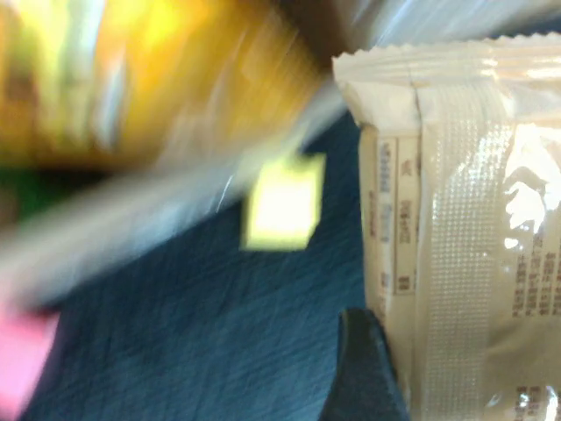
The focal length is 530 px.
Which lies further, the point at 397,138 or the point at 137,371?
the point at 137,371

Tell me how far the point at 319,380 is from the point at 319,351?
1.9 cm

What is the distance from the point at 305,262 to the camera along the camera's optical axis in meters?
0.36

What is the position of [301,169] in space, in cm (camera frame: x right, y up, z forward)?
(1.6, 3.2, 35.2)

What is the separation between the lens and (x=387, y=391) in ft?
0.26

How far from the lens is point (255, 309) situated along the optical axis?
35.1 cm

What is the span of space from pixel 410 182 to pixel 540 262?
0.03 meters

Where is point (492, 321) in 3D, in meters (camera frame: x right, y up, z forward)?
(0.042, -0.020, 0.105)

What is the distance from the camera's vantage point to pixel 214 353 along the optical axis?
0.34 m

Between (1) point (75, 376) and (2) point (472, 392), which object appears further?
(1) point (75, 376)

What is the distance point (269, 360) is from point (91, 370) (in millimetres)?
111

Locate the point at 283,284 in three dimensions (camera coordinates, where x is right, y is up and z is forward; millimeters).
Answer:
(4, -45, 356)

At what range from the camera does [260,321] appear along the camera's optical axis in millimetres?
350

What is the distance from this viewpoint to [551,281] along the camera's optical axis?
10.4 centimetres

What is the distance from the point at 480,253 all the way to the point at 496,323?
0.049 ft

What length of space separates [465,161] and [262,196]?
0.26 meters

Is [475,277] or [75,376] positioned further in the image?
[75,376]

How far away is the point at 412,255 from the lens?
100mm

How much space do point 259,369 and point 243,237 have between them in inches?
3.43

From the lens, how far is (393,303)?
0.335ft

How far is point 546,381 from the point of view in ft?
0.35
